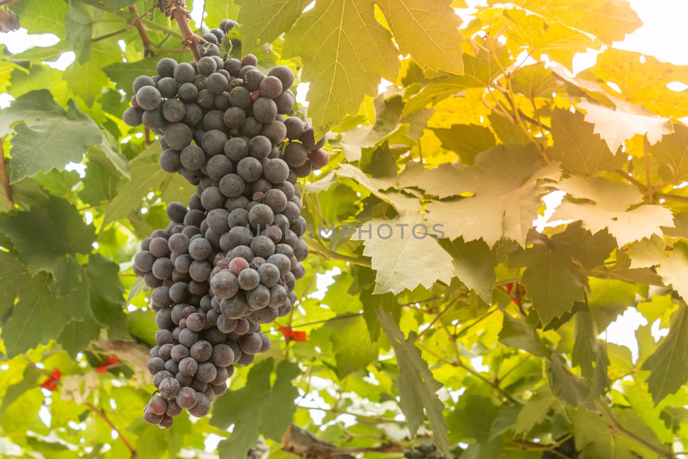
### Distance, the green grape leaf at (492, 195) to the grape bunch at (222, 220) in centimeters?
20.7 cm

### Let me know the length of the grape bunch at (222, 220). Answer in centimeters.
23.8 cm

### How much distance separates the camera from the green grape leaf at (492, 195) in centimeters?
52.7 cm

